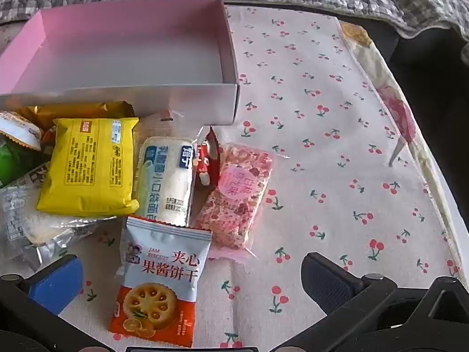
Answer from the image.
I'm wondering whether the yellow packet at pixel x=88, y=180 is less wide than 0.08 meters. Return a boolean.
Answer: true
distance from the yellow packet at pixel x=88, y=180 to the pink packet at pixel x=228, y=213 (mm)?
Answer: 92 millimeters
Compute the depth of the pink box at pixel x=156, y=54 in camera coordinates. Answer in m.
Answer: 0.377 meters
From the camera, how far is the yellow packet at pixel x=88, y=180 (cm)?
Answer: 19.7 centimeters
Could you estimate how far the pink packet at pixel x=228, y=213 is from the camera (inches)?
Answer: 8.6 inches
